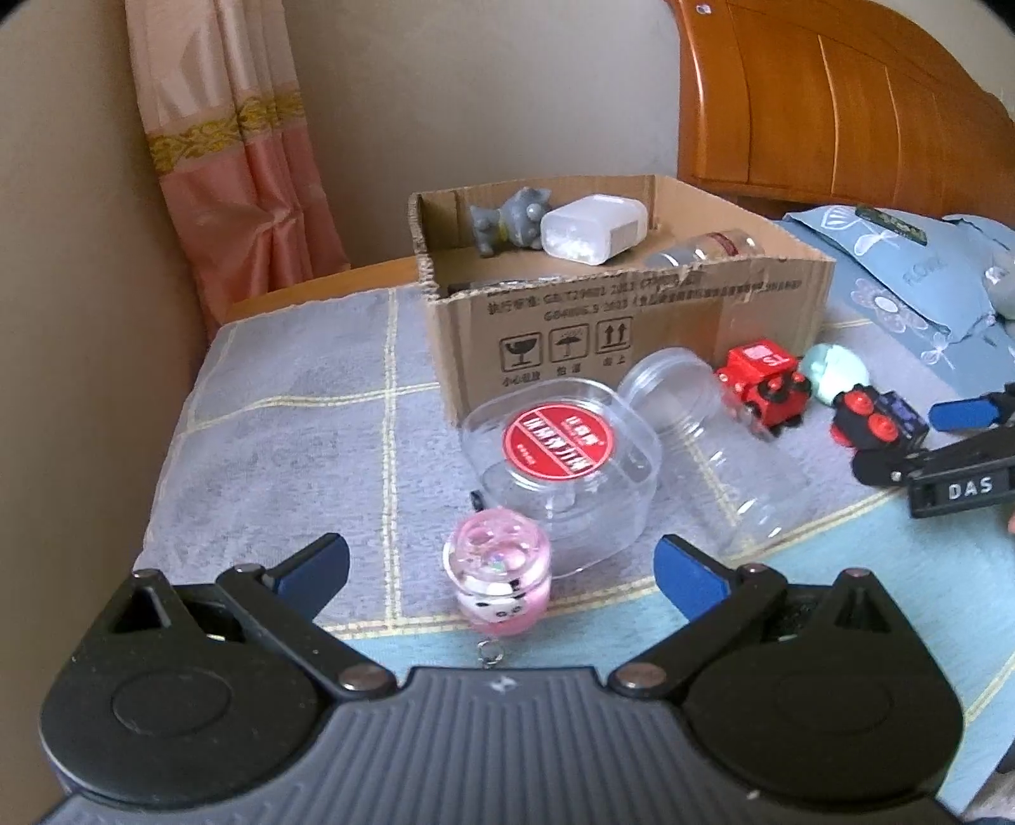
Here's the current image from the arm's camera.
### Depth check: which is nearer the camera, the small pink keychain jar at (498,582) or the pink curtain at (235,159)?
the small pink keychain jar

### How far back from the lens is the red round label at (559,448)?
18.3 cm

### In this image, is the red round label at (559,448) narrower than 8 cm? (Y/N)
Y

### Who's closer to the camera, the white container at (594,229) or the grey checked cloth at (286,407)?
the grey checked cloth

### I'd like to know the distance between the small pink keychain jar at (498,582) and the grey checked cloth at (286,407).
19.5 cm

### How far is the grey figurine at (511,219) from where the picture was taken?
37.6 cm

